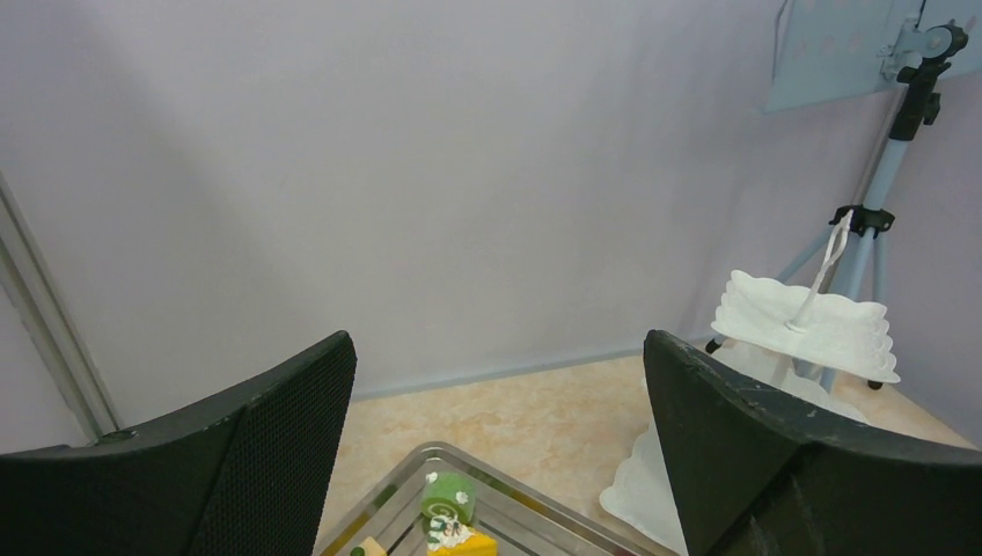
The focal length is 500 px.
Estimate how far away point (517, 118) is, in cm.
64.2
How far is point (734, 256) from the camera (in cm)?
86.4
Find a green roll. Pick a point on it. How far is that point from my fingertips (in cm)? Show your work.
Where the fingertips would meet: at (499, 343), depth ≈ 14.9 cm
Green roll: at (448, 491), depth ≈ 55.1 cm
Ahead = object depth - fingertip depth = 55.1 - 14.9 = 40.2 cm
Right of the fingertips ≈ -5.6 cm
Down from the fingertips ≈ 21.6 cm
Distance = sqrt(ahead^2 + right^2 + down^2) = sqrt(40.2^2 + (-5.6)^2 + 21.6^2) = 46.0 cm
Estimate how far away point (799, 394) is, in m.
0.57
